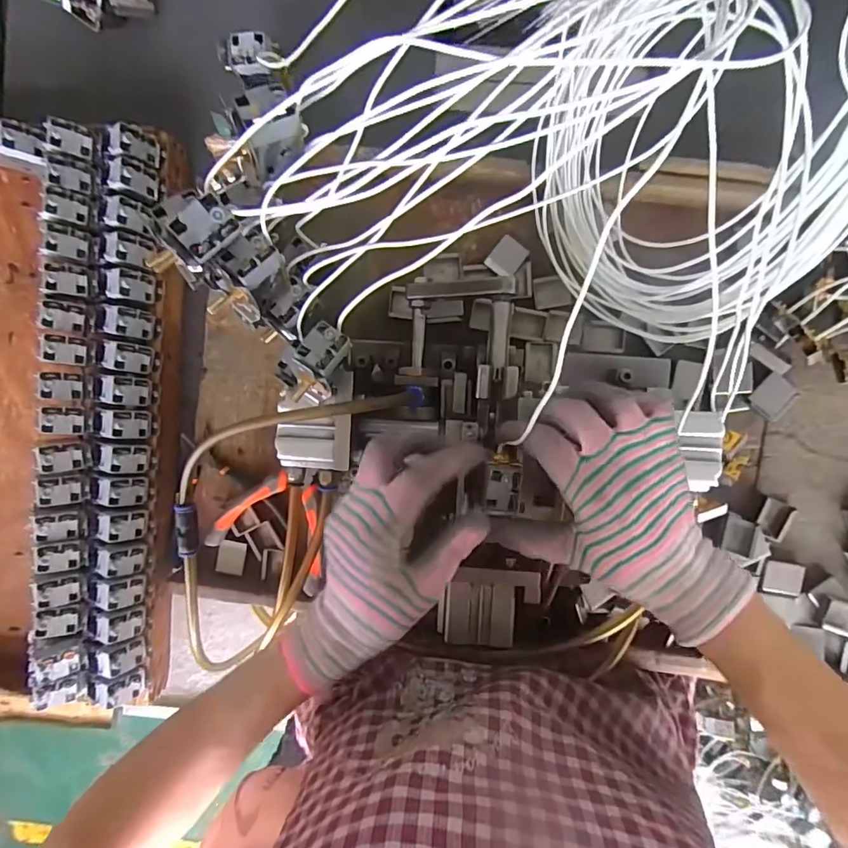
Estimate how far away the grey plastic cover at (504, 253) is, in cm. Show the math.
Edges: (520, 243), (494, 274)
True span ≈ 3.3 cm
Apparent span = √((520 − 494)² + (274 − 243)²) = 40 px
Focal length ≈ 500 px
Depth = focal length × true span ÷ apparent span = 500 × 3.3 ÷ 40 = 41.2 cm
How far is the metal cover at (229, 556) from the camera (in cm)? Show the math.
Edges: (233, 540), (227, 575)
True span ≈ 3.2 cm
Apparent span = √((233 − 227)² + (575 − 540)²) = 36 px
Depth = focal length × true span ÷ apparent span = 500 × 3.2 ÷ 36 = 44.4 cm
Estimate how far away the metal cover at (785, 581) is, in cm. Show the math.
Edges: (761, 575), (803, 583)
True span ≈ 3.6 cm
Apparent span = √((803 − 761)² + (583 − 575)²) = 43 px
Depth = focal length × true span ÷ apparent span = 500 × 3.6 ÷ 43 = 41.9 cm
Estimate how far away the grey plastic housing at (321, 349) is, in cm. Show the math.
Edges: (338, 330), (307, 368)
True span ≈ 3.1 cm
Apparent span = √((338 − 307)² + (368 − 330)²) = 49 px
Depth = focal length × true span ÷ apparent span = 500 × 3.1 ÷ 49 = 31.6 cm
